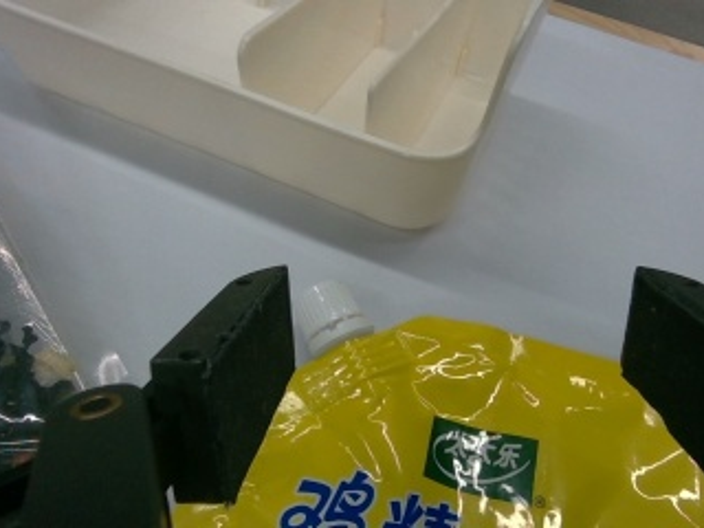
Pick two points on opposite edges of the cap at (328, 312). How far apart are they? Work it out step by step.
Real size ~ 2.0 cm
Edges: (316, 285), (341, 342)
Size in pixels = sqrt((341 - 316)**2 + (342 - 285)**2) = 62 px
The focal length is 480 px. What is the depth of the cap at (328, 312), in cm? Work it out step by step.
Depth = focal length * real size / size in pixels = 480 * 2.0 / 62 = 15.5 cm
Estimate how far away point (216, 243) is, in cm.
18.4
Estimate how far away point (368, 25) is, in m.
0.247
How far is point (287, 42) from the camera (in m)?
0.179
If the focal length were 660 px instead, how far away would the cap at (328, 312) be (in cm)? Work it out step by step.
Depth = focal length * real size / size in pixels = 660 * 2.0 / 62 = 21.3 cm
